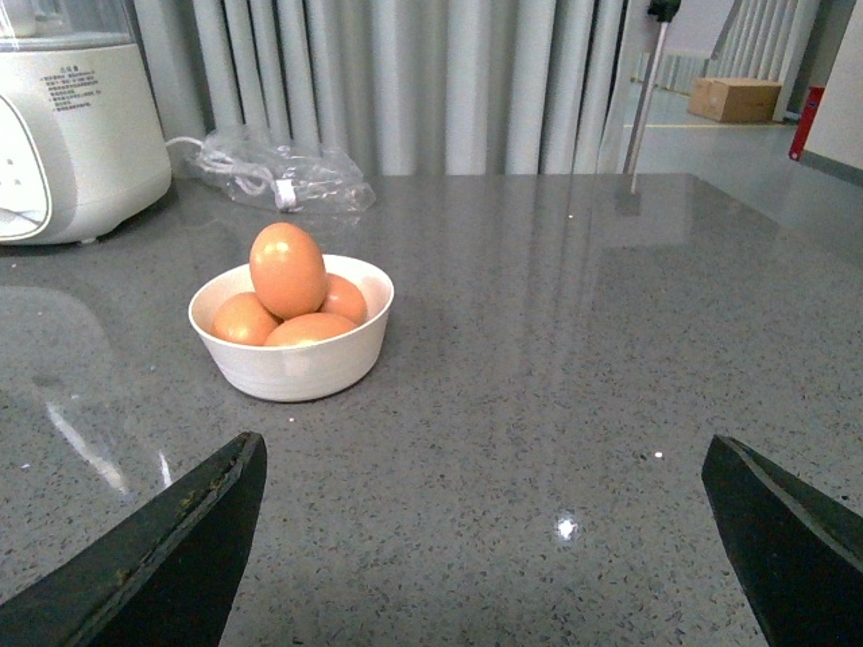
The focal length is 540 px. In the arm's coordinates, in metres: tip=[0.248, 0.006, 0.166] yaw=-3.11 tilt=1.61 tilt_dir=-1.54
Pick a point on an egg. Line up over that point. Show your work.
Egg: pixel (286, 270)
Where the gripper would land: below the image
Error right in the image ≈ -0.091 m
Error up in the image ≈ 0.203 m
Image right, in the arm's axes = (cos(yaw), sin(yaw)) = (cos(-3.11), sin(-3.11)) = (-1.000, -0.032)
Image up, in the arm's axes = (-sin(yaw), cos(yaw)) = (0.032, -1.000)
Move = error right · image right + error up · image up = -0.091 · (-1.000, -0.032) + 0.203 · (0.032, -1.000) = (0.097, -0.200) m
Goal = tip + move = (0.248, 0.006) + (0.097, -0.200) = (0.345, -0.194) m
Distance to move = √(0.097² + (-0.200)²) = 0.222 m
Lined up to begin with (within 0.02 m)? 0.222 ≥ 0.02, so no
